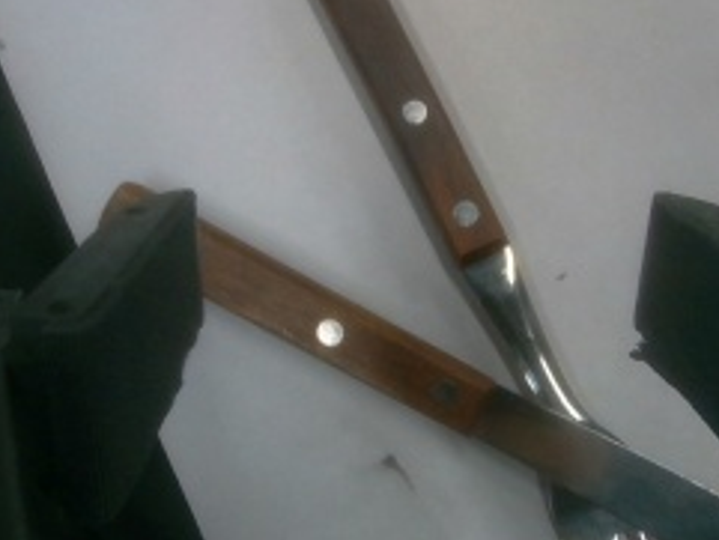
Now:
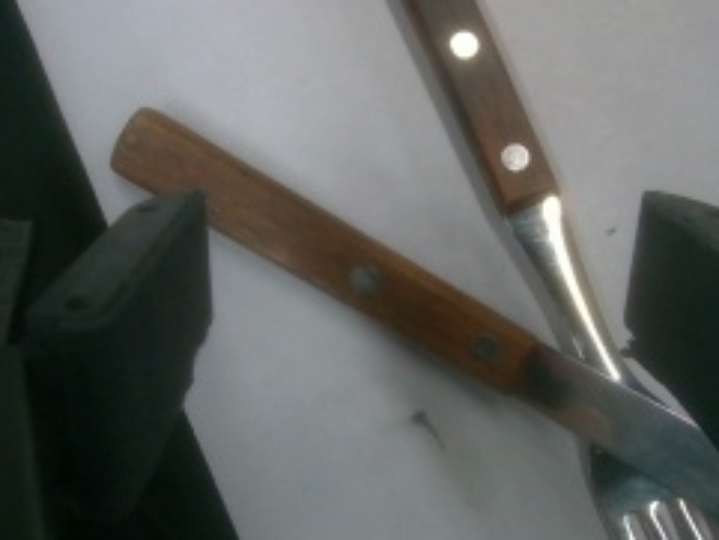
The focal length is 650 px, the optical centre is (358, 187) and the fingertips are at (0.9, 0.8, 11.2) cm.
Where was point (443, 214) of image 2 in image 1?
[403, 268]
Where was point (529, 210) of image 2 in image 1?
[482, 261]
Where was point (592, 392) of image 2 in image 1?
[550, 431]
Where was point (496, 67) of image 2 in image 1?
[446, 130]
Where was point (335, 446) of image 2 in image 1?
[311, 490]
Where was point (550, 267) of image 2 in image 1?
[504, 314]
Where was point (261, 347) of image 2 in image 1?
[239, 399]
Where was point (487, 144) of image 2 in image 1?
[439, 202]
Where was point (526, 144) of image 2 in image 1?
[475, 201]
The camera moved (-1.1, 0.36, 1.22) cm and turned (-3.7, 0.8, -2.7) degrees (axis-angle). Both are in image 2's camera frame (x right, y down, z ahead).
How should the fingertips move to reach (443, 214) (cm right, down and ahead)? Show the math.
In image 1: (403, 268)
Lens distortion: small
With the camera's turn undone = (403, 268) rotated by (3.7, -0.8, 2.7) degrees = (391, 227)
Disparity in x = 391 − 443 = -52 px
Pixels from centre = 391 − 358 = 33 px
Depth = (focal length × move right − pixels from centre × move ahead) ÷ disparity = (650 × (-1.1) − 33 × 1.22) ÷ (-52) = (-715 − 40.26) ÷ (-52) = -755.26 ÷ (-52) = 14.5 cm
Right of the camera = (x − centre x) × depth ÷ focal length = (443 − 358) × 14.5 ÷ 650 = 1.9 cm
Down from the camera = (y − centre y) × depth ÷ focal length = (214 − 187) × 14.5 ÷ 650 = 0.6 cm
From the fingertips = (right, down, depth) − fingertips = (1.9, 0.6, 14.5) − (0.9, 0.8, 11.2) = (1.0, -0.2, 3.3) cm
If I closed now, would that point be between the fingertips? no
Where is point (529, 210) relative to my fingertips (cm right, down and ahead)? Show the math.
In image 1: (482, 261)
Lens distortion: small
With the camera's turn undone = (482, 261) rotated by (3.7, -0.8, 2.7) degrees = (469, 224)
Disparity in x = 469 − 529 = -60 px
Pixels from centre = 469 − 358 = 111 px
Depth = (focal length × move right − pixels from centre × move ahead) ÷ disparity = (650 × (-1.1) − 111 × 1.22) ÷ (-60) = (-715 − 135.42) ÷ (-60) = -850.42 ÷ (-60) = 14.2 cm
Right of the camera = (x − centre x) × depth ÷ focal length = (529 − 358) × 14.2 ÷ 650 = 3.7 cm
Down from the camera = (y − centre y) × depth ÷ focal length = (210 − 187) × 14.2 ÷ 650 = 0.5 cm
From the fingertips = (right, down, depth) − fingertips = (3.7, 0.5, 14.2) − (0.9, 0.8, 11.2) = (2.8, -0.3, 3.0) cm
If I closed now, would that point be between the fingertips? no
